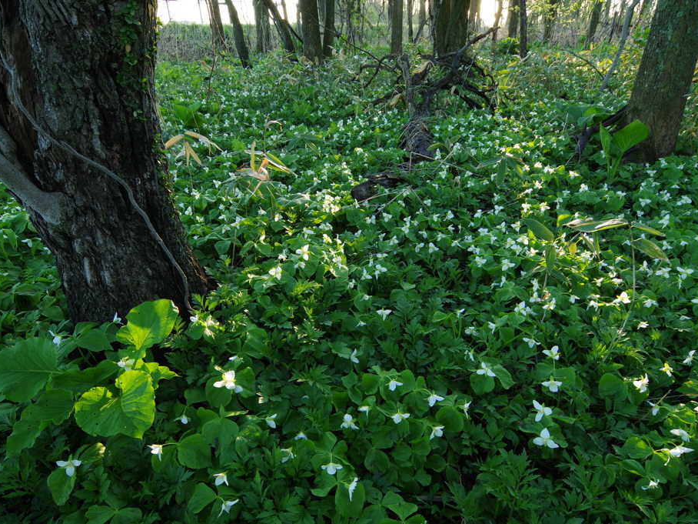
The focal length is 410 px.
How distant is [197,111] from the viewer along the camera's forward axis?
590 cm

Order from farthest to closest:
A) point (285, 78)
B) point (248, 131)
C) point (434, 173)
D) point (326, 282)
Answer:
point (285, 78)
point (248, 131)
point (434, 173)
point (326, 282)

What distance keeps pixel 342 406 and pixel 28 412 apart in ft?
3.76

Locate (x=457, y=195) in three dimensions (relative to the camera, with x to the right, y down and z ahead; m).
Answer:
(0.90, -0.56, 3.44)

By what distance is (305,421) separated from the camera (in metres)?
1.69

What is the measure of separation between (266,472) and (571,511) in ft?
3.70

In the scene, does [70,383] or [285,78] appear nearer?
[70,383]

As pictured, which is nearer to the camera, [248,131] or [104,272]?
[104,272]

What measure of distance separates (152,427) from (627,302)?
2421mm

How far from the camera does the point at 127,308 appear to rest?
75.6 inches

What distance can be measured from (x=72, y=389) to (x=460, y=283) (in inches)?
84.9

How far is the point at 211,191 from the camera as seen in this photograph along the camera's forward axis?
3.31m

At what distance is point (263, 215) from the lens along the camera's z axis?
2941 mm

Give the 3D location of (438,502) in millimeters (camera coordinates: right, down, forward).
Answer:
(362, 972, 1674)

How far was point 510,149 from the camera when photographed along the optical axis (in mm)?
3976

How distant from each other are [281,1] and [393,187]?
1.77 metres

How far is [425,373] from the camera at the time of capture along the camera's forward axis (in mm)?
2022

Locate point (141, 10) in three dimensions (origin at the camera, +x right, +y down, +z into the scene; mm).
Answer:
(-820, -994, 1592)

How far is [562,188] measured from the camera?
12.1 feet

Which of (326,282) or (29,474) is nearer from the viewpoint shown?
(29,474)

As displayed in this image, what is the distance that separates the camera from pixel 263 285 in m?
2.15

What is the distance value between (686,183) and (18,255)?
5221 mm

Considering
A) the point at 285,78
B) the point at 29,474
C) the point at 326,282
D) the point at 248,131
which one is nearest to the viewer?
the point at 29,474
